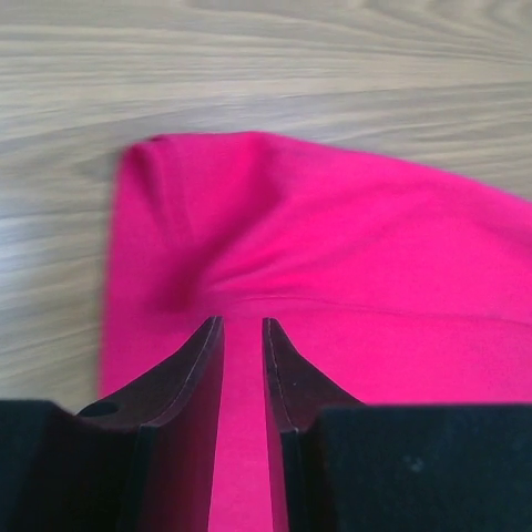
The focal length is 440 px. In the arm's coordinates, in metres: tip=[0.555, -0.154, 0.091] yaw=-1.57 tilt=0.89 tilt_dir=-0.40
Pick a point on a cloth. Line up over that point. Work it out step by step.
Cloth: at (367, 255)
Where the gripper would land: (188, 302)
Gap right in the image ≈ 0.105 m
Gap up in the image ≈ 0.020 m
Image right, in the arm's axes = (cos(yaw), sin(yaw)) = (cos(-1.57), sin(-1.57)) = (0.001, -1.000)
Image up, in the arm's axes = (-sin(yaw), cos(yaw)) = (1.000, 0.001)
Move = gap right × image right + gap up × image up = 0.105 × (0.001, -1.000) + 0.020 × (1.000, 0.001) = (0.020, -0.105) m
New position = tip + move = (0.555, -0.154) + (0.020, -0.105) = (0.575, -0.259) m
Distance to move = √(0.020² + (-0.105)²) = 0.107 m
Lined up already (within 0.02 m)? 0.107 ≥ 0.02, so no
